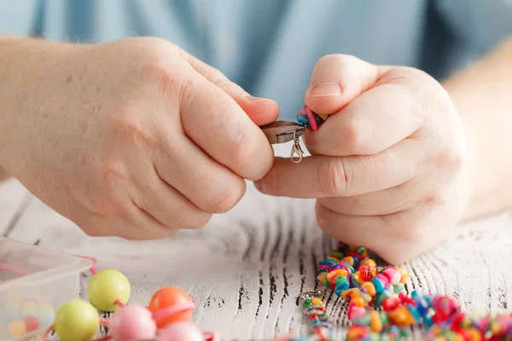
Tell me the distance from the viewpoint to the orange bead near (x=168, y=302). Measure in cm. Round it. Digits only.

34

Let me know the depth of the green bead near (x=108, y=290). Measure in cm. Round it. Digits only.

35

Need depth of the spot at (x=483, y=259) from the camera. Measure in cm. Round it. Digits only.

41

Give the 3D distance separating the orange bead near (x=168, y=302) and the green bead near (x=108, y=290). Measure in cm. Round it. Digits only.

3

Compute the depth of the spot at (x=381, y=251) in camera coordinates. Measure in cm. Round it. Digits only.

41

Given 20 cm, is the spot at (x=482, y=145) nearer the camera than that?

no

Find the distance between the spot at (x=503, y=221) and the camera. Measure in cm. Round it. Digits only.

46

